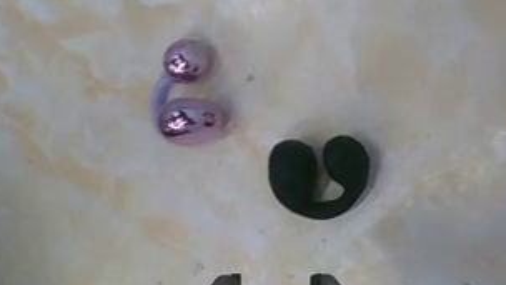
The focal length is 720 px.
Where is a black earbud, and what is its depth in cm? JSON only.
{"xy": [292, 154], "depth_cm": 19.2}
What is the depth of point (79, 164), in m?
0.232
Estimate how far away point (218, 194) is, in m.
0.212
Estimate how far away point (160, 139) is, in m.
0.219
